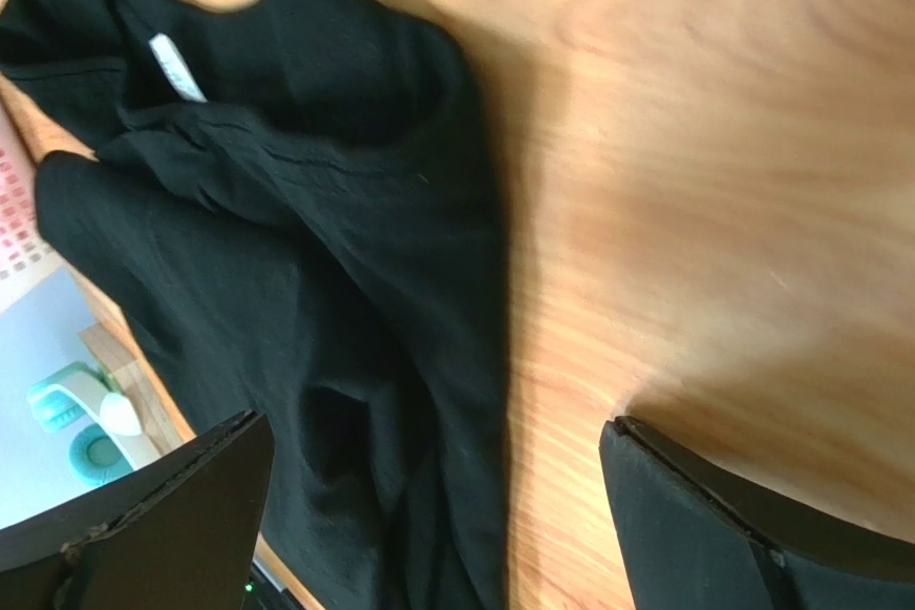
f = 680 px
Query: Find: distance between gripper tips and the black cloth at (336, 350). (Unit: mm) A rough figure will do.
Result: around 40 millimetres
